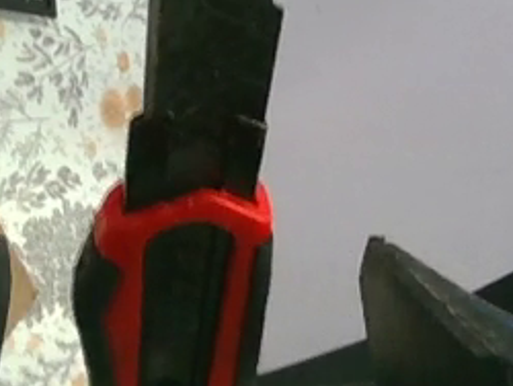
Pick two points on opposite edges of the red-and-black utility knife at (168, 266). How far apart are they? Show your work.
Physical size ≈ 3.1 cm
Endpoints: (81, 254), (268, 281)
Size in pixels = √((268 − 81)² + (281 − 254)²) = 189 px
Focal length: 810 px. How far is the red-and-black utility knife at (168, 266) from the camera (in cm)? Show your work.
Distance = focal length × physical size ÷ size in pixels = 810 × 3.1 ÷ 189 = 13.3 cm
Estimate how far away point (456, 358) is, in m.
0.10
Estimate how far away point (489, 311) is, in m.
0.11
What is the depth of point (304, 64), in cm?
83.3
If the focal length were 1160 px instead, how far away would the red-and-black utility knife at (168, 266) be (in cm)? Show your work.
Distance = focal length × physical size ÷ size in pixels = 1160 × 3.1 ÷ 189 = 19.0 cm
